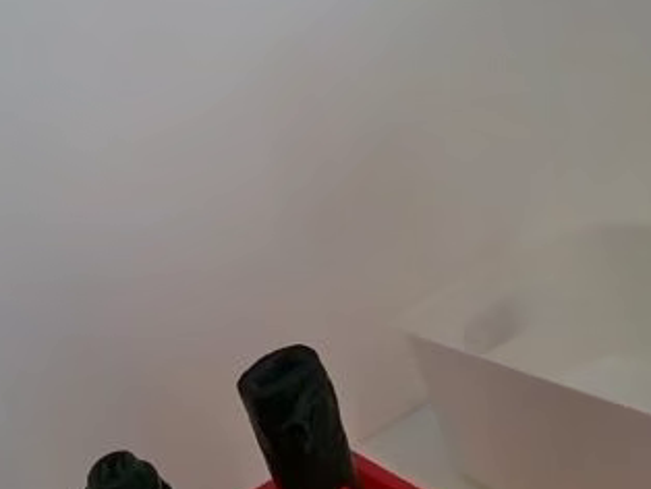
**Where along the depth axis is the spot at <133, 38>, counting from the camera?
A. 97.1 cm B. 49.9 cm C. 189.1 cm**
B

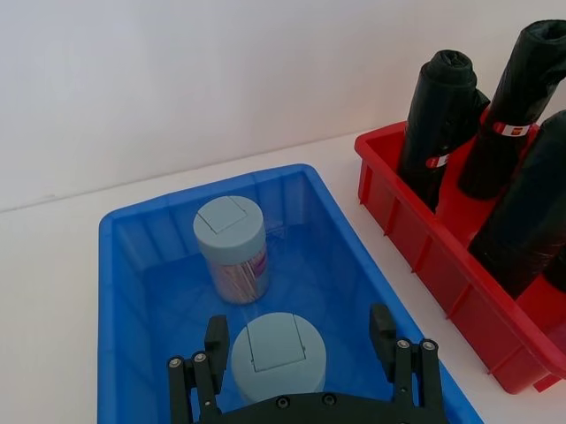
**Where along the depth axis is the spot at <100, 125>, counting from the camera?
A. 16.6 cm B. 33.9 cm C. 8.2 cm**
B

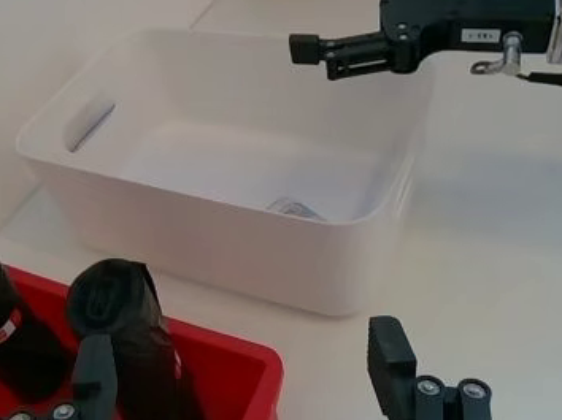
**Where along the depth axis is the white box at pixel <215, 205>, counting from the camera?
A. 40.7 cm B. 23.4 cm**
A

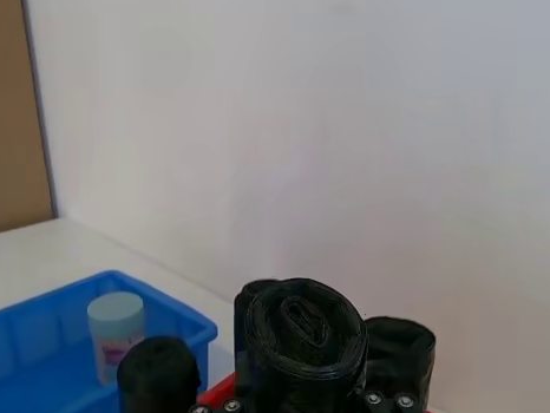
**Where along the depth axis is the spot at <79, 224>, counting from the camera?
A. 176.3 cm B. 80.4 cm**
B

